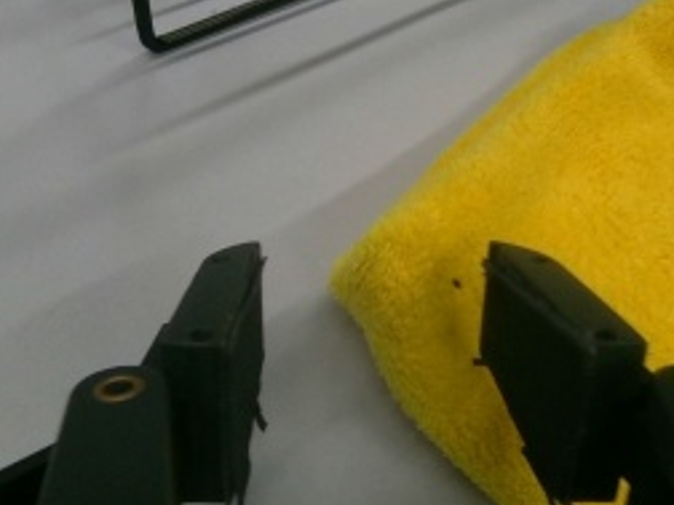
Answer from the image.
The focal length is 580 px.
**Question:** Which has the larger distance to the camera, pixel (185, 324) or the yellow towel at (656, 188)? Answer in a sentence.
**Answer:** For pixel (185, 324) versus the yellow towel at (656, 188), the deeper object is the yellow towel at (656, 188).

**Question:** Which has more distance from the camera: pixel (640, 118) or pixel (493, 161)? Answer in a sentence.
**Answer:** Ranking pixel (493, 161) and pixel (640, 118) by depth, the farther comes out as pixel (640, 118).

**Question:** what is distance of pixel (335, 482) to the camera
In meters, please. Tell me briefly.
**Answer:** In camera coordinates, pixel (335, 482) has a depth of 0.115 meters.

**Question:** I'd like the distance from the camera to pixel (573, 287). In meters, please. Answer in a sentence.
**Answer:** From where the picture was taken, pixel (573, 287) is about 0.083 meters away.

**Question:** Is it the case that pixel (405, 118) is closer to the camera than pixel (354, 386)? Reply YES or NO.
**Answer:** NO

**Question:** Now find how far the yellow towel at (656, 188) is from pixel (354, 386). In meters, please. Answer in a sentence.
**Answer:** The segment joining pixel (354, 386) and the yellow towel at (656, 188) has a length of 0.092 meters.

